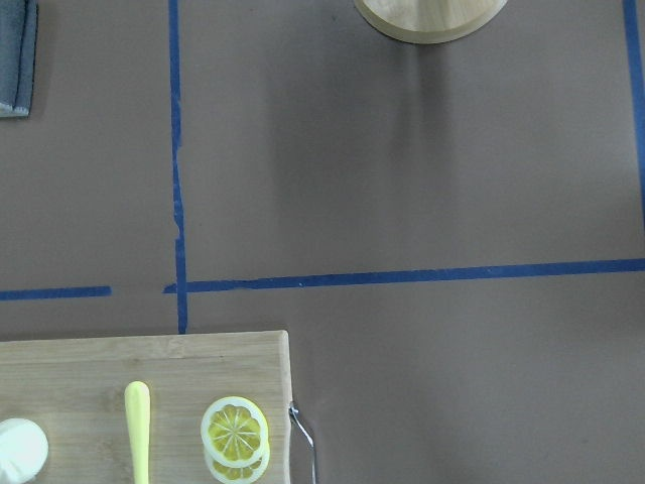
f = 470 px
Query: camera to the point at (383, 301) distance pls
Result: About 40.5 centimeters.
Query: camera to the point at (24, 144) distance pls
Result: About 46.9 centimeters.
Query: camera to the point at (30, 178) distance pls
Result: About 46.7 centimeters.
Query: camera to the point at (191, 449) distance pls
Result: About 40.8 centimeters.
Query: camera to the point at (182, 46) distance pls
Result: About 44.6 centimeters.
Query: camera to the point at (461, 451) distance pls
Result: About 38.9 centimeters.
